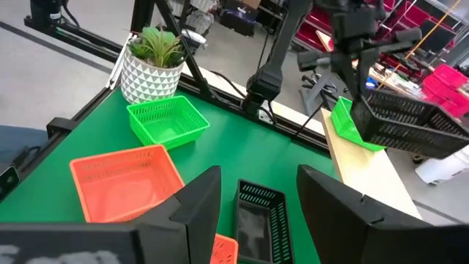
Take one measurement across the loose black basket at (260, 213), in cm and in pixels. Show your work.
True span ≈ 10.2 cm
Edges: (236, 221), (289, 221)
Apparent span = 289 - 236 = 53 px
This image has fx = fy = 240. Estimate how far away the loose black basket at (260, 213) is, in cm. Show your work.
Depth = focal length · true span / apparent span = 240 · 10.2 / 53 = 46.2 cm
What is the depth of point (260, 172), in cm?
59.0
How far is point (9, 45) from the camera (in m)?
1.725
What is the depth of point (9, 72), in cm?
155.6
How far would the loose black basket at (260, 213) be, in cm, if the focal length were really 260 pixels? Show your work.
Depth = focal length · true span / apparent span = 260 · 10.2 / 53 = 50.0 cm
